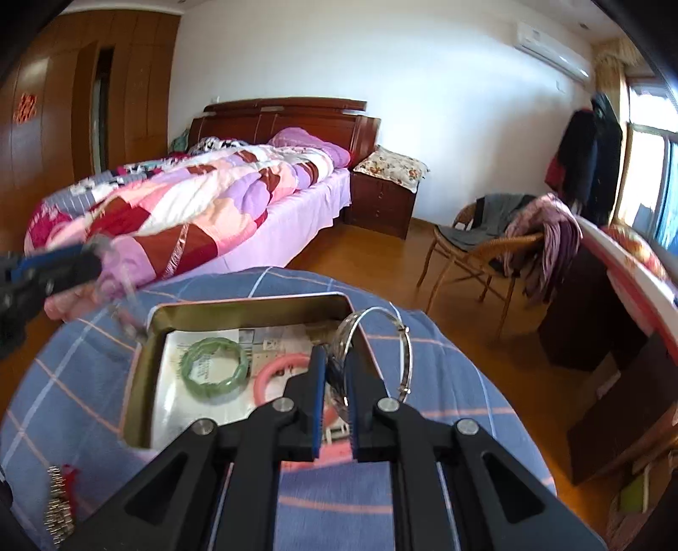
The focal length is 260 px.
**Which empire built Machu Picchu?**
The Inca Empire

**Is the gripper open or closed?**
Nearly closed, gripping a ring

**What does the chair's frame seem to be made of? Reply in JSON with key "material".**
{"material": "wicker or wood"}

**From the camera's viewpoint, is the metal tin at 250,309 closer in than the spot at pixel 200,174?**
Yes

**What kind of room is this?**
A bedroom

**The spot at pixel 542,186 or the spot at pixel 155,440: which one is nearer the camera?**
The spot at pixel 155,440

